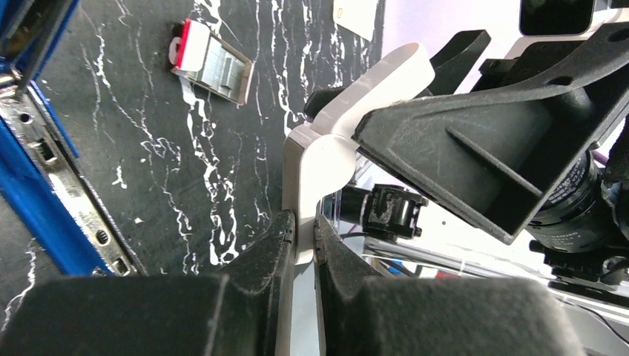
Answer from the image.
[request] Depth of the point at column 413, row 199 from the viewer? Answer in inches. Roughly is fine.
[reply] The point at column 413, row 199 appears at a camera distance of 19 inches.
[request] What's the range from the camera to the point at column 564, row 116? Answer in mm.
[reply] Measured from the camera, the point at column 564, row 116 is 130 millimeters away.
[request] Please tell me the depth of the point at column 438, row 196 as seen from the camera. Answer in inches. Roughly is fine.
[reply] In this image, the depth of the point at column 438, row 196 is roughly 5 inches.
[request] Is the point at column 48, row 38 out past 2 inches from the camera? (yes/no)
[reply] yes
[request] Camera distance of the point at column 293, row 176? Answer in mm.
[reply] The camera is separated from the point at column 293, row 176 by 136 millimeters.
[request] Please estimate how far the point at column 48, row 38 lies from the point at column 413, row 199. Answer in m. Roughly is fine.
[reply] The actual distance between the point at column 48, row 38 and the point at column 413, row 199 is close to 0.45 meters.
